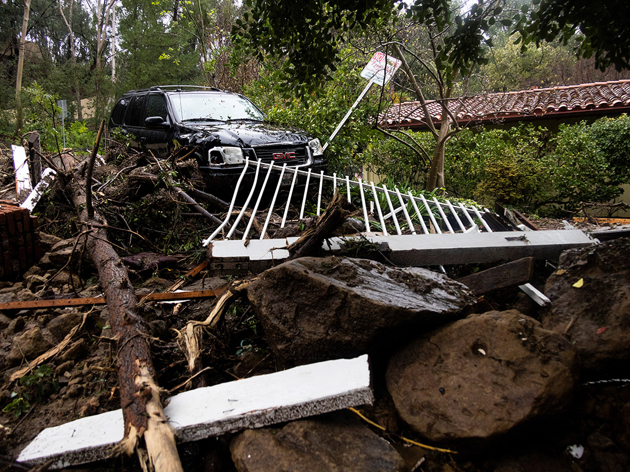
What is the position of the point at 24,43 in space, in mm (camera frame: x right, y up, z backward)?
(-12554, 8330, -18267)

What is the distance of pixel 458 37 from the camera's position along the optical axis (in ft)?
10.5

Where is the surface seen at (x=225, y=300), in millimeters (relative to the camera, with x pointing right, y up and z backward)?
(-655, -470, -3111)

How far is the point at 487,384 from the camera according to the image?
226cm

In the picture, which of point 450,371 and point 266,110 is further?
point 266,110

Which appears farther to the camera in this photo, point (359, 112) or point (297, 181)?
point (359, 112)

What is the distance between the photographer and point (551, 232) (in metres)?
3.56

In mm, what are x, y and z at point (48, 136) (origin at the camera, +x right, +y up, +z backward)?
(-7124, 2661, -11310)

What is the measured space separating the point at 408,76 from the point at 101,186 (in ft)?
19.9

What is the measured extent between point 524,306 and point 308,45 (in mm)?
2672

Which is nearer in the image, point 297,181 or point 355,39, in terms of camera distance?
point 297,181

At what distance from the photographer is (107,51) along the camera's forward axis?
81.2ft

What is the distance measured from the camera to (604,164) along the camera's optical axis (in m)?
8.68

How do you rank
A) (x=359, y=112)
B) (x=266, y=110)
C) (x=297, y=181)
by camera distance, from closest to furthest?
(x=297, y=181), (x=359, y=112), (x=266, y=110)

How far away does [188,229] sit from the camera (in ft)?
17.4

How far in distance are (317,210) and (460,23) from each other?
2188 mm

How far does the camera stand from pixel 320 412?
7.02 feet

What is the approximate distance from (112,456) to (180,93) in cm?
664

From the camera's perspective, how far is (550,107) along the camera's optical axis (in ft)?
34.3

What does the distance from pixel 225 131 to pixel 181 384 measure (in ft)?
14.9

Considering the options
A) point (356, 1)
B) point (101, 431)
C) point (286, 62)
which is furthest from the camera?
point (286, 62)

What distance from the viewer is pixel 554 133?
35.5ft

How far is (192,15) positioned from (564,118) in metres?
12.9
